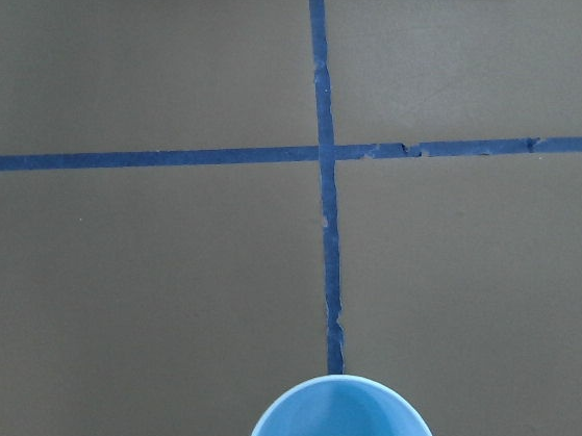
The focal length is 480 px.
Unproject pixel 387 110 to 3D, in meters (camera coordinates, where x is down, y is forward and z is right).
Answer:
(-0.069, 0.309, 0.062)

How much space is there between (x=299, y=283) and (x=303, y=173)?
0.069m

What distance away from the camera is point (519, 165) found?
29.9cm

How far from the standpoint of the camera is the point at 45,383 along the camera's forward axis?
0.904ft

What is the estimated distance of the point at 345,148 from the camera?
304 mm

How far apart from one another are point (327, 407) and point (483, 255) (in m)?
0.128

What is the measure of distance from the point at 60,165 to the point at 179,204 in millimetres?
80

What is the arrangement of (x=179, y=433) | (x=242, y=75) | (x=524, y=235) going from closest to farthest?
(x=179, y=433), (x=524, y=235), (x=242, y=75)

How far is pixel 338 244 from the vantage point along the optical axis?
0.290 meters

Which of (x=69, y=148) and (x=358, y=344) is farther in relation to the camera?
(x=69, y=148)

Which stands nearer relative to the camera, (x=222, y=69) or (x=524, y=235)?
(x=524, y=235)

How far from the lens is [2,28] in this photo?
32.8cm

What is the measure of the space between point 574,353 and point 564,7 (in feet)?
0.747

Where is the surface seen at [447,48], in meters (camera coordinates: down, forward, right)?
(-0.112, 0.318, 0.103)

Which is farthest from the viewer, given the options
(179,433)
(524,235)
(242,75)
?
(242,75)

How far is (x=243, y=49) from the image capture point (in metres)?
0.322

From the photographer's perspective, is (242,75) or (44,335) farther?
(242,75)

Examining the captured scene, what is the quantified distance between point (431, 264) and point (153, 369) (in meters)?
0.173

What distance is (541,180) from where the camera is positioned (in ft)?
0.971

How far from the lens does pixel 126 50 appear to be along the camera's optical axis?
0.323 metres

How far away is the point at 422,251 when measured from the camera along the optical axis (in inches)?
11.33

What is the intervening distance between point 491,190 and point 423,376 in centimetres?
12.0

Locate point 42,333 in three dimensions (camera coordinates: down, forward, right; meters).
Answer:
(0.068, 0.282, -0.145)
